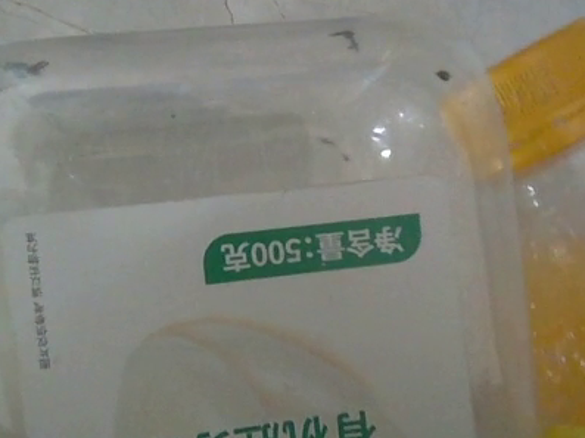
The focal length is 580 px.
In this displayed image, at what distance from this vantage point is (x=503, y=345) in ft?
0.441

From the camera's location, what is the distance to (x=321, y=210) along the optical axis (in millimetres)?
79

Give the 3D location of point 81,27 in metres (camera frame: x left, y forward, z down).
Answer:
(0.047, 0.126, -0.042)

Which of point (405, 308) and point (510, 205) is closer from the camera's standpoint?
point (405, 308)

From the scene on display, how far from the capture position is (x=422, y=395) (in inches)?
3.16

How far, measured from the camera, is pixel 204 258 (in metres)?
0.076

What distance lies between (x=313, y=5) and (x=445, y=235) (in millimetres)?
76

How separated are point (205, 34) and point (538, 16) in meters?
0.082

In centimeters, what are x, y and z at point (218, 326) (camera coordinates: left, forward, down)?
(1.0, 7.6, 1.4)

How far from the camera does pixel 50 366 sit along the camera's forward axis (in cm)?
7.1

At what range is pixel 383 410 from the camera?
7.9cm

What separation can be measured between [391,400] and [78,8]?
105 mm

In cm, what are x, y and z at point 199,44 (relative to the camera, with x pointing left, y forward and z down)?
(2.1, 13.0, -3.9)

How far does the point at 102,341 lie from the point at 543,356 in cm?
10.9

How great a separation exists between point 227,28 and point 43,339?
0.086 m

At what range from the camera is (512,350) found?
136mm

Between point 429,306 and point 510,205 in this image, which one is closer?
point 429,306

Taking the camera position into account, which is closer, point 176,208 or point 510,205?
point 176,208

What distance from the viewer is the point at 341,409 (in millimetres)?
78

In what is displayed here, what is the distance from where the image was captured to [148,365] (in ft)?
0.241

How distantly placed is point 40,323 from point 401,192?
0.051 meters
